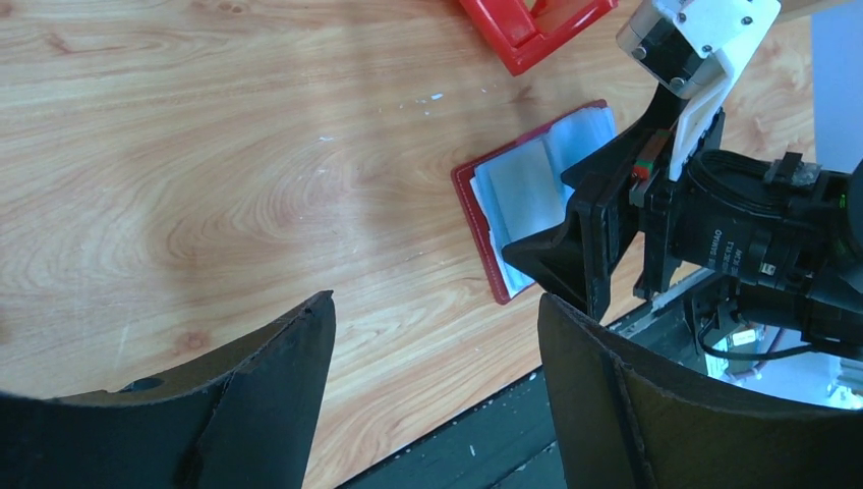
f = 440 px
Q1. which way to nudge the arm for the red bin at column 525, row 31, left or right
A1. Right

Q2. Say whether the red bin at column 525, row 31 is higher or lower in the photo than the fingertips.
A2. Higher

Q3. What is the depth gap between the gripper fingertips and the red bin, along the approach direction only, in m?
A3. 0.187 m

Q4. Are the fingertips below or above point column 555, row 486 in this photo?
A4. Above

